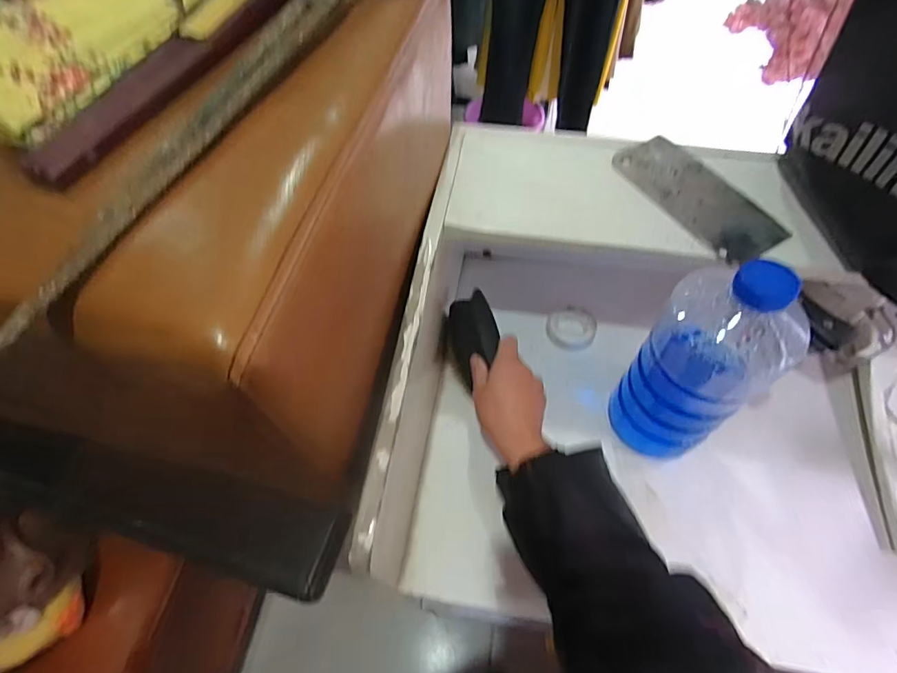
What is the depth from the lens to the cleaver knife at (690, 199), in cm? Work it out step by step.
Edge pixels: (632, 144), (764, 252)
Physical span across the line of sight ~ 17.3 cm
Apparent span = sqrt((764 - 632)**2 + (252 - 144)**2) = 171 px
Focal length ~ 470 px
Distance from the camera = focal length * physical span / apparent span = 470 * 17.3 / 171 = 47.5 cm
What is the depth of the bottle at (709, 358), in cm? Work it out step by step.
Edge pixels: (613, 432), (798, 275)
Physical span across the line of sight ~ 22.5 cm
Apparent span = sqrt((798 - 613)**2 + (432 - 275)**2) = 243 px
Distance from the camera = focal length * physical span / apparent span = 470 * 22.5 / 243 = 43.5 cm
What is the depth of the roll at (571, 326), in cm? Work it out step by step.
Edge pixels: (545, 328), (597, 328)
Physical span across the line of sight ~ 6.7 cm
Apparent span = 597 - 545 = 52 px
Distance from the camera = focal length * physical span / apparent span = 470 * 6.7 / 52 = 60.6 cm
